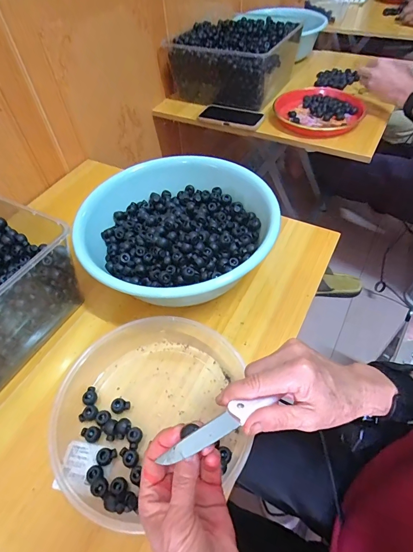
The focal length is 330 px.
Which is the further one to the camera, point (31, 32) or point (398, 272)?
point (398, 272)

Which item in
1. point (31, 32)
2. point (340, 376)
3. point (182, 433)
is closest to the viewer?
point (182, 433)

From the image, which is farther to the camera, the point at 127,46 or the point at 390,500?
the point at 127,46

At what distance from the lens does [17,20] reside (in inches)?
21.31

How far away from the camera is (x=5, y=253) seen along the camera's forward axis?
48.7 centimetres

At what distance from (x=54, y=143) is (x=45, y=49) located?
165mm

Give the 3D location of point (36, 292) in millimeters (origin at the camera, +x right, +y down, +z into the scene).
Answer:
(-218, 21, 424)

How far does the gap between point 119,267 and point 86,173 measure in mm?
392

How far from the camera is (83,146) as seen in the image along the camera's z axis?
757mm

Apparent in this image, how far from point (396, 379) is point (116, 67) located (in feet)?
2.712

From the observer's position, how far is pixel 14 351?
1.379 ft

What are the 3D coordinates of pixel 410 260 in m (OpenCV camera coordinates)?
(0.771, -0.058, 1.249)

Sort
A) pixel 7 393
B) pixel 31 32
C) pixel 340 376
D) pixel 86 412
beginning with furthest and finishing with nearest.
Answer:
1. pixel 31 32
2. pixel 7 393
3. pixel 86 412
4. pixel 340 376

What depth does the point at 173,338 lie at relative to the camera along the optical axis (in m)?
0.468

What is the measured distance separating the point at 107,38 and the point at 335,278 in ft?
2.936

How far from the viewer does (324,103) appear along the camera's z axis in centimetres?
83.0

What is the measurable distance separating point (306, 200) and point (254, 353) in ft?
3.345

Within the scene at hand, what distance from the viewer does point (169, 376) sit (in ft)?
1.422

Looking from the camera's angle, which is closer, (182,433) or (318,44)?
(182,433)

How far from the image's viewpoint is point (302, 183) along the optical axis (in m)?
1.295

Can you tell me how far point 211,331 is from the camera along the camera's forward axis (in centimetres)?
42.7

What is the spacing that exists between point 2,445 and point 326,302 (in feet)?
2.989

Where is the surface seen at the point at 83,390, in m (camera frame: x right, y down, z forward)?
(-0.160, 0.148, 0.429)
